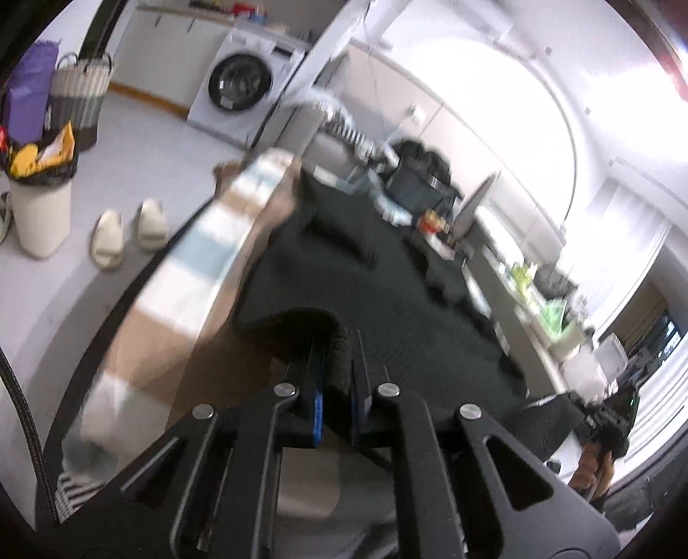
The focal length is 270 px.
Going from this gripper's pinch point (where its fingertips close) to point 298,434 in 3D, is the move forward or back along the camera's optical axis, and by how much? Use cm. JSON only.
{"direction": "back", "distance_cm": 6.6}

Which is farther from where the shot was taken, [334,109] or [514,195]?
[514,195]

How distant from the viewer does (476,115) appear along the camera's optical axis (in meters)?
2.493

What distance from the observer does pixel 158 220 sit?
0.915 metres

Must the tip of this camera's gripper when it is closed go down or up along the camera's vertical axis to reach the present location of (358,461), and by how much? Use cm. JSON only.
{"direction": "down", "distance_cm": 12.8}

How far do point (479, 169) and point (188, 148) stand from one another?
3171mm

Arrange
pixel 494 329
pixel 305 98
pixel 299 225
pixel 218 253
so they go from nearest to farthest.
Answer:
pixel 218 253, pixel 299 225, pixel 494 329, pixel 305 98

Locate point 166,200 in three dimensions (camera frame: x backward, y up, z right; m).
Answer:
(-1.143, 0.382, -0.883)

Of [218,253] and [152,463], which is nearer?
[152,463]

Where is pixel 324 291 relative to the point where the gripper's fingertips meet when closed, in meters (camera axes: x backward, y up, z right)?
(-0.187, 0.014, -0.014)

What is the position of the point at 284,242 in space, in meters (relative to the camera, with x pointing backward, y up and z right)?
(-0.334, 0.040, -0.067)

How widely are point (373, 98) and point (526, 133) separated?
2154mm

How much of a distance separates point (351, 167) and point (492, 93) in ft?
7.711

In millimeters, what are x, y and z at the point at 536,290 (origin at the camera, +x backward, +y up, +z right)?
(-2422, -192, 2287)

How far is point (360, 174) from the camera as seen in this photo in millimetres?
1826

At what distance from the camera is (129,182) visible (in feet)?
3.438

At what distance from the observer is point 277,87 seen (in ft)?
5.785

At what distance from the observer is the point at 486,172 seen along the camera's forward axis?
2.827 m

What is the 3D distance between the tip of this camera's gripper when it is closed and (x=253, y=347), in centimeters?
12.5

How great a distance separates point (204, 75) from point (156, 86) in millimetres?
606

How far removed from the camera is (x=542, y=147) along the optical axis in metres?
2.566

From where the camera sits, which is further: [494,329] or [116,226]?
[116,226]

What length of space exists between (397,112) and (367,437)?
10.113 ft

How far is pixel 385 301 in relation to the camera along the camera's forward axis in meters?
0.376

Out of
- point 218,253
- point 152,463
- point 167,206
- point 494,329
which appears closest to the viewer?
point 152,463

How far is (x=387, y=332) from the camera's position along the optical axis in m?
0.331

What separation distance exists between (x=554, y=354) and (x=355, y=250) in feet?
2.766
